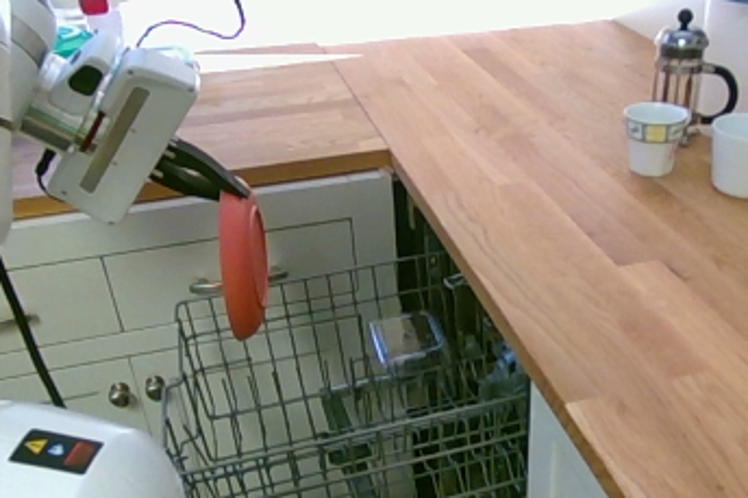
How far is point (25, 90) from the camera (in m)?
0.725
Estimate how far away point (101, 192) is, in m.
0.901
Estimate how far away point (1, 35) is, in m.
0.701
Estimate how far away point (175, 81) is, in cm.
82.9
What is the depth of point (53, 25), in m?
0.741
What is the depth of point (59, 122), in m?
0.814
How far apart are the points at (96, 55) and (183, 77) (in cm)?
8.0
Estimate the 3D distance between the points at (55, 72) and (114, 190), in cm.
13.7
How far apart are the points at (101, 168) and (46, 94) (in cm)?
10.1
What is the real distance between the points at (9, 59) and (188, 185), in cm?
23.8
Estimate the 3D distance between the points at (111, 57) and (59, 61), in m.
0.059
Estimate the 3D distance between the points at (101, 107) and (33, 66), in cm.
9.9
